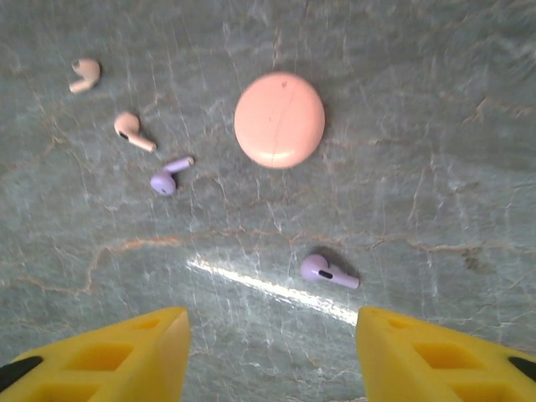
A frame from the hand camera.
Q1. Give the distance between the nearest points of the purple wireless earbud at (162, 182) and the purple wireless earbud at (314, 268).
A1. 0.092 m

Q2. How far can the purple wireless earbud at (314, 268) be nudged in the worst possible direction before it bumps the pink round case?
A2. 0.050 m

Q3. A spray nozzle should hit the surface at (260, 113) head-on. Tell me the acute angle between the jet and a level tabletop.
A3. 84 degrees

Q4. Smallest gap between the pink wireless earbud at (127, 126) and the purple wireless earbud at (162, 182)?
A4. 0.014 m

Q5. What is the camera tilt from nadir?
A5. 23 degrees

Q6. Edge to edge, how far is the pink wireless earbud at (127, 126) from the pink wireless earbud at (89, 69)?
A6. 0.035 m

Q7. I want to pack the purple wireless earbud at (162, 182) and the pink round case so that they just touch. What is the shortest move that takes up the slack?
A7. 0.044 m

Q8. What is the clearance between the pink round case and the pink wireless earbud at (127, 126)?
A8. 0.068 m

